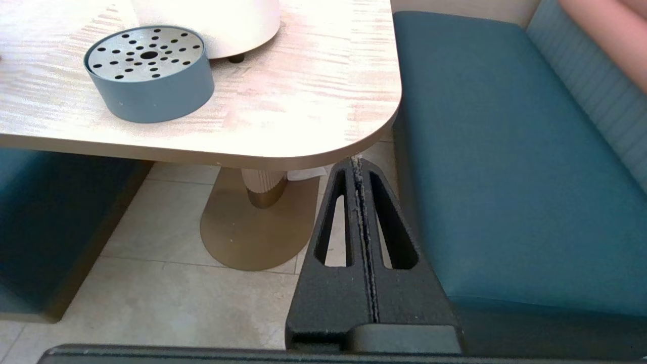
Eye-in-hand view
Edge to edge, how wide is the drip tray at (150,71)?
0.113 m
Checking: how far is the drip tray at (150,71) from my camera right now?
0.322 m
